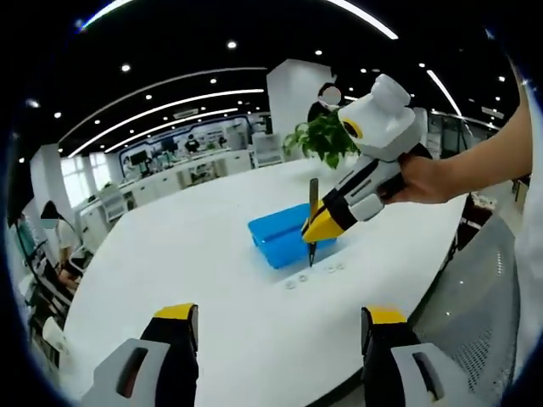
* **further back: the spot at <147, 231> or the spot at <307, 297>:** spot at <147, 231>
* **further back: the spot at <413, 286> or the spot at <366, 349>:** spot at <413, 286>
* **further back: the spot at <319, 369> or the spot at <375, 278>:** spot at <375, 278>
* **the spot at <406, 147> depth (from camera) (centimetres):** 13
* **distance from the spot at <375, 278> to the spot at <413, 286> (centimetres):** 8
